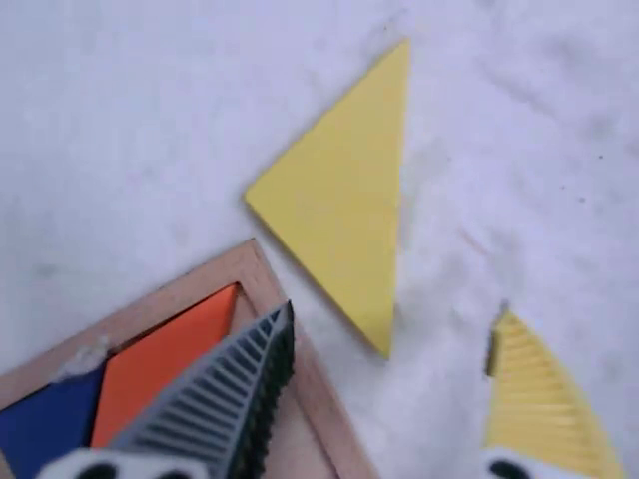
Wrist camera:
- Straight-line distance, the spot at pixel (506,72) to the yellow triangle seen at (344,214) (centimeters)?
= 6.6
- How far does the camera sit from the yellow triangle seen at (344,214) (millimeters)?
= 145
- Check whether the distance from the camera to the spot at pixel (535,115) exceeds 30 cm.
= no
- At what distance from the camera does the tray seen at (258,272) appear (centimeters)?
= 14.9
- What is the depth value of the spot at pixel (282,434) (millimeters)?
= 153
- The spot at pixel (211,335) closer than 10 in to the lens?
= yes
